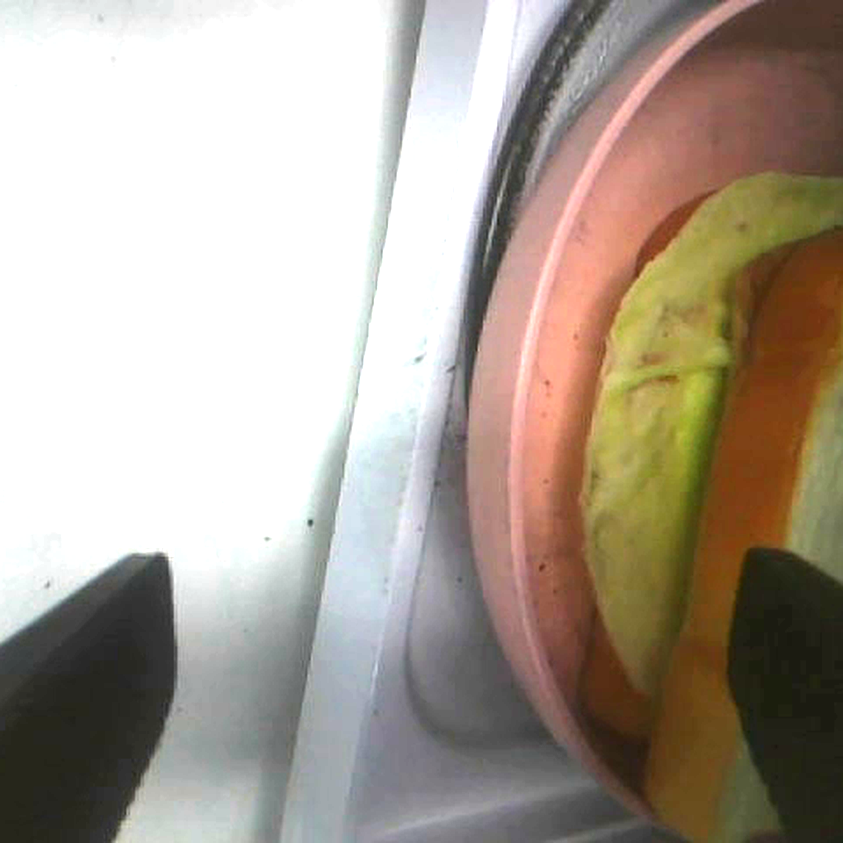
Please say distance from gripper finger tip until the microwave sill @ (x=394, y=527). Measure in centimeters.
7.7cm
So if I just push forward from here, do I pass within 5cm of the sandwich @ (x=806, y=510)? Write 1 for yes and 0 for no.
0
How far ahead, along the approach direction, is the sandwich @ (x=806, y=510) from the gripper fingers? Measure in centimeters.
5.8cm
